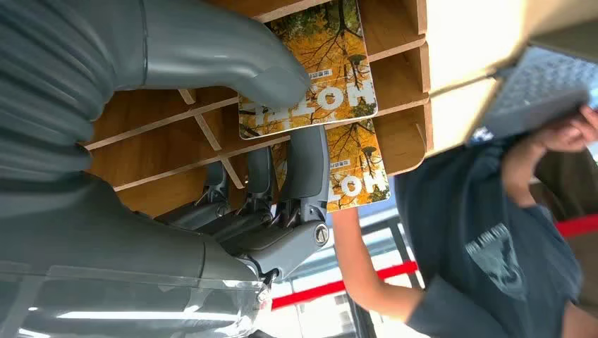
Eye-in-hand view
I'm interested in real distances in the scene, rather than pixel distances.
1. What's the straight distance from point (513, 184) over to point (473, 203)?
Approximately 10.4 centimeters.
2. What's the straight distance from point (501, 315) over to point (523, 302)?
Approximately 4.8 centimeters.
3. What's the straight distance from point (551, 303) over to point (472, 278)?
Approximately 13.7 centimeters.
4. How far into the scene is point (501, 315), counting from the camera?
Approximately 57.0 centimeters.
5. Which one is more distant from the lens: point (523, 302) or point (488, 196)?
Point (488, 196).
